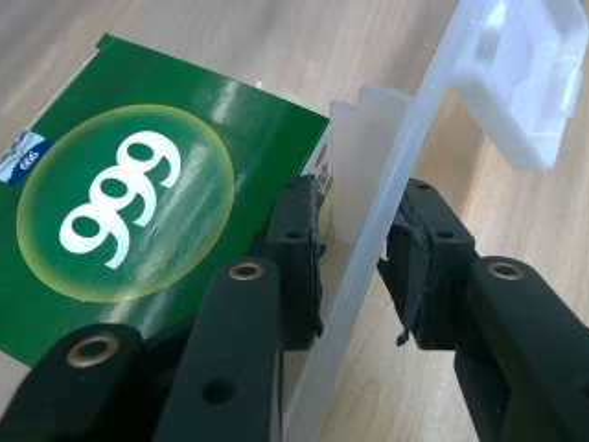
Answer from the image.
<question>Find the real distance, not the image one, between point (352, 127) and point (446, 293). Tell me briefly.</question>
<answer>Roughly 4.1 centimeters in a straight line.</answer>
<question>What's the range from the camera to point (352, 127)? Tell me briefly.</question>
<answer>The camera is 8.9 centimeters from point (352, 127).</answer>
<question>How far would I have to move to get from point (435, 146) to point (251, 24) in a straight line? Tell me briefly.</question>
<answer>I get 12.7 centimeters.</answer>
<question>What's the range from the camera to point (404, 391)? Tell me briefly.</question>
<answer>15.2 centimeters from the camera.</answer>
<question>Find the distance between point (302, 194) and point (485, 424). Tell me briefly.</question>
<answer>Roughly 5.5 centimeters in a straight line.</answer>
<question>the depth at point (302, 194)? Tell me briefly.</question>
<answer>I'd say 8.8 centimeters.</answer>
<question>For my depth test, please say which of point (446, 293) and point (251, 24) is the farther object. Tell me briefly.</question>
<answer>I'd go with point (251, 24).</answer>
